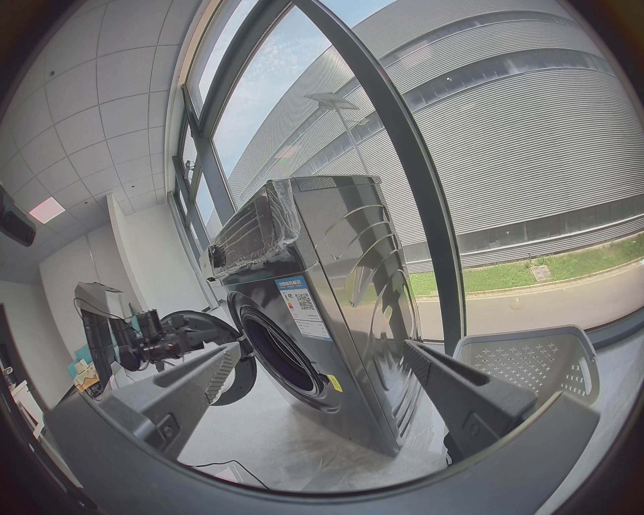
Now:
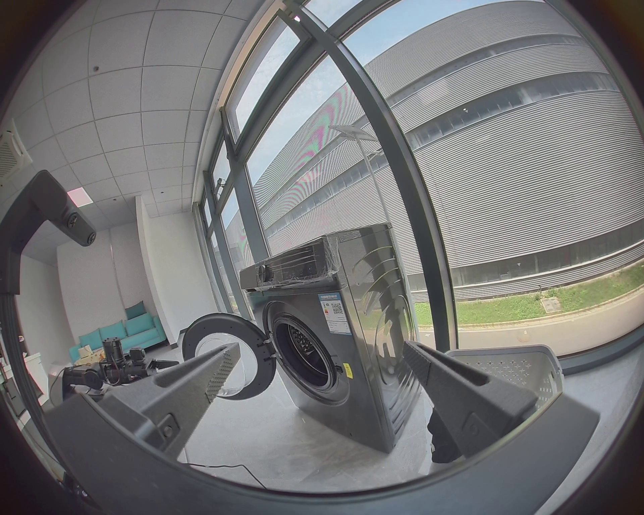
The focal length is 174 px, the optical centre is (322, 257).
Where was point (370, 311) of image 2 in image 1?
[361, 298]
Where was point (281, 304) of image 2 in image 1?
[240, 296]
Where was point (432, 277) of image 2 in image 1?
[438, 247]
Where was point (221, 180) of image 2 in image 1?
[190, 162]
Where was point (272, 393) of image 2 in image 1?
[261, 392]
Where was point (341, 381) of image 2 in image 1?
[328, 389]
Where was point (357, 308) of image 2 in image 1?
[337, 296]
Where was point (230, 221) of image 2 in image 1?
[206, 207]
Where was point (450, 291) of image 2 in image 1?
[456, 261]
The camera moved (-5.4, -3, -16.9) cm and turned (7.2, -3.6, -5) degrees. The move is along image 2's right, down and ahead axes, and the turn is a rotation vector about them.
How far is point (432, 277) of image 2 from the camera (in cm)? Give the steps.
Same point in image 1: (438, 247)
Lens distortion: too large to triangulate
Estimated depth ≈ 64.3 cm
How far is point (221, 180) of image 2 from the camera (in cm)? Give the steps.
Same point in image 1: (190, 162)
Lens distortion: too large to triangulate
Estimated depth ≈ 235.8 cm
